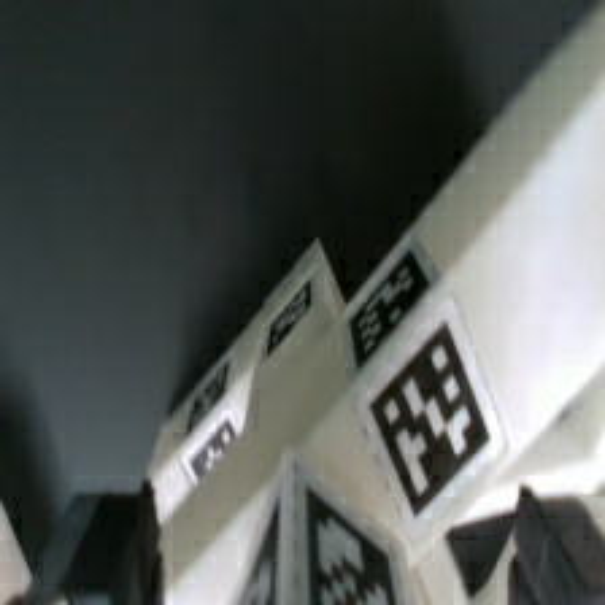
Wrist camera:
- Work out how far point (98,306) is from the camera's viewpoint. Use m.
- 0.197 meters from the camera.
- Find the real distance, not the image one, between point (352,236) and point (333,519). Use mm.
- About 113 millimeters, straight-line.
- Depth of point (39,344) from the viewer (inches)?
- Somewhere near 7.9 inches.
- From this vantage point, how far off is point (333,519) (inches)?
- 3.5 inches or so.
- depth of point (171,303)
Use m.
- Its depth is about 0.197 meters.
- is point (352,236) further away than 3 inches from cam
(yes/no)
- Yes.
